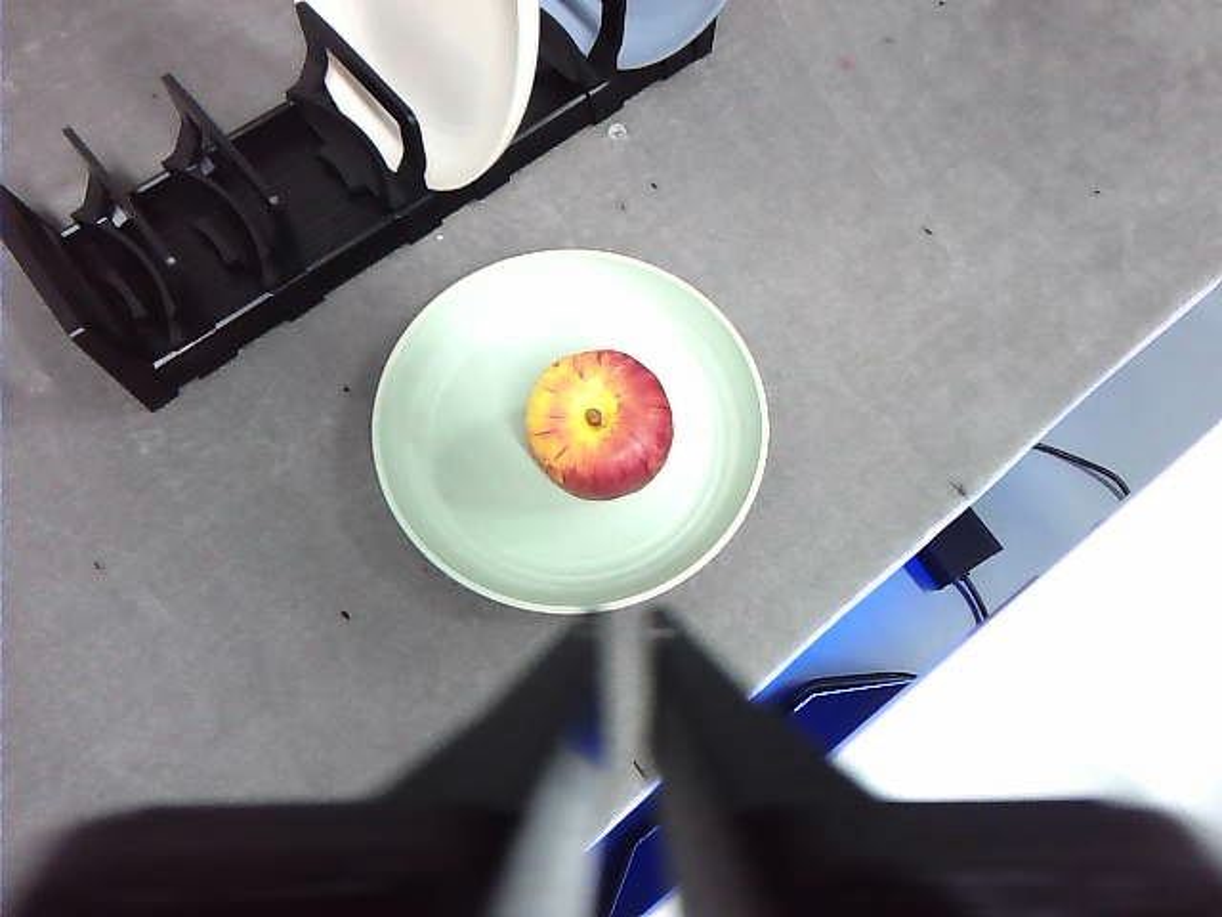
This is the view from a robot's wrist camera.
> Which of the pale green plate at (x=468, y=495) or the apple would be the wrong answer to 'which is bigger in real life?'
the apple
> Which would take more copies to span the length of a table: the pale green plate at (x=468, y=495) or the apple?
the apple
